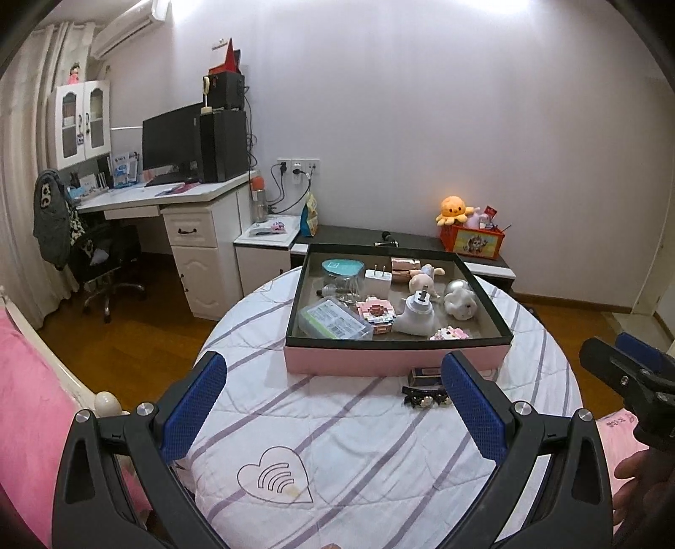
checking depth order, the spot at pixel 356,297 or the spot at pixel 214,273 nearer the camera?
spot at pixel 356,297
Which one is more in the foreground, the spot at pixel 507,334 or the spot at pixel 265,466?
spot at pixel 265,466
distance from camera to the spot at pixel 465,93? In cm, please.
100.3
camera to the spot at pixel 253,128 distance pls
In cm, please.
128.1
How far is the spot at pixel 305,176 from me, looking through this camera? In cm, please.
139.1
